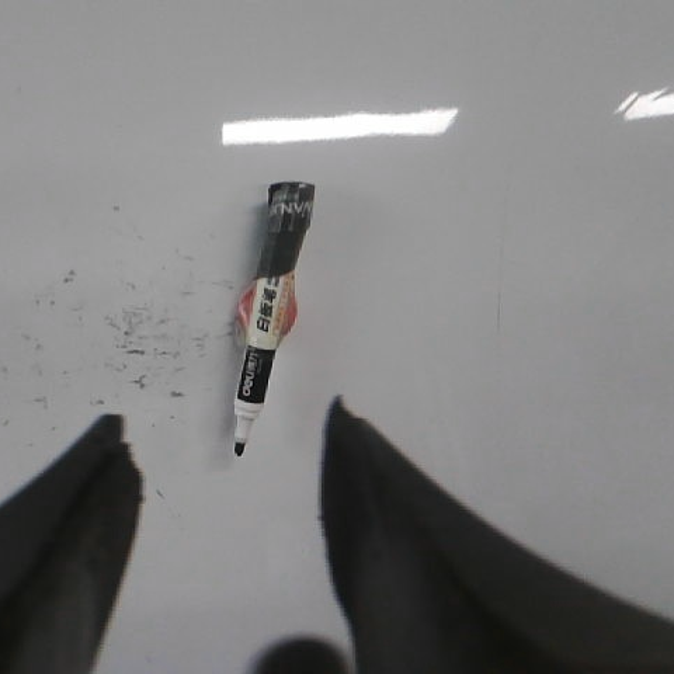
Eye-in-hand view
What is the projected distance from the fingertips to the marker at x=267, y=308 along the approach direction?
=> approx. 8.1 inches
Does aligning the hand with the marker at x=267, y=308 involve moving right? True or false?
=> true
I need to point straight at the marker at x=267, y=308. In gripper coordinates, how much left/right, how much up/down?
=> 0.7 inches right, 1.6 inches down
